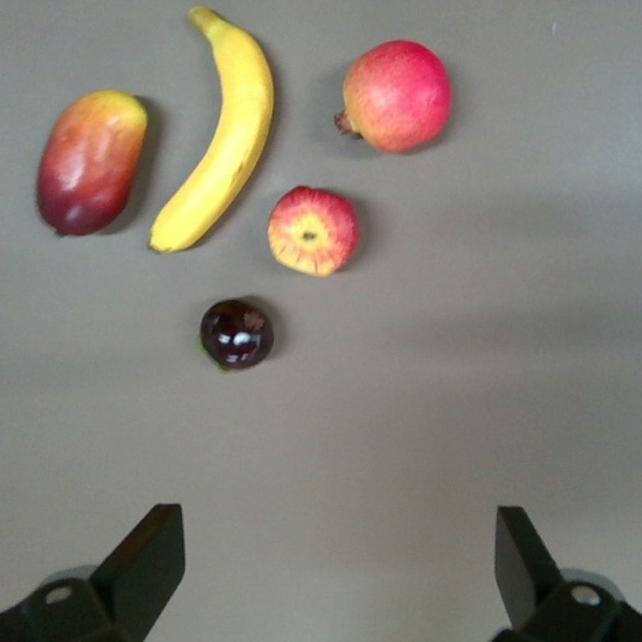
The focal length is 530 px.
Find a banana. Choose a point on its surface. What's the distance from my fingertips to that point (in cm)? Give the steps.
Where the fingertips would meet: pixel (339, 533), depth ≈ 16.4 cm
Banana: pixel (196, 207), depth ≈ 41.6 cm
Ahead = object depth − fingertip depth = 41.6 − 16.4 = 25.2 cm
Right of the fingertips ≈ -12.8 cm
Down from the fingertips ≈ -16.1 cm
Distance = √(ahead² + right² + down²) = √(25.2² + (-12.8)² + (-16.1)²) = 32.5 cm
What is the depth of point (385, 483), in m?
0.51
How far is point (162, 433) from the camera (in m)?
0.51
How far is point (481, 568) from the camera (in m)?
0.53
